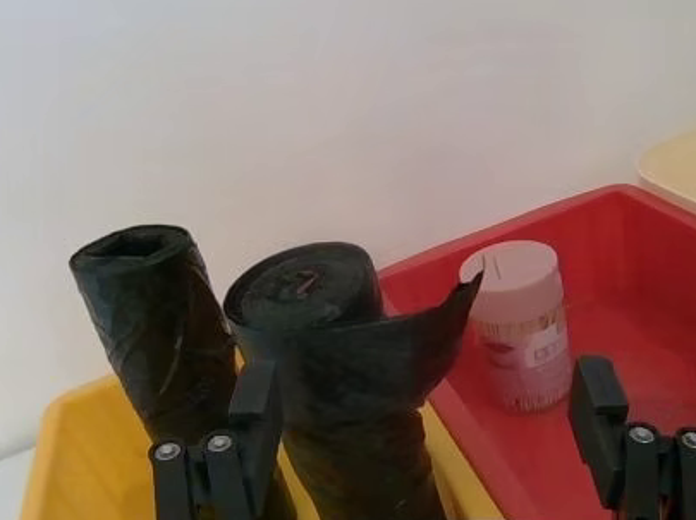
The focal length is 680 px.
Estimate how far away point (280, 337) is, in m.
0.190
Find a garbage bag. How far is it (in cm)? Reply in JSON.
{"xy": [360, 371], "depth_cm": 19.5}
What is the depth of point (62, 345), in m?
0.447
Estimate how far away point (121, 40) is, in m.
0.372
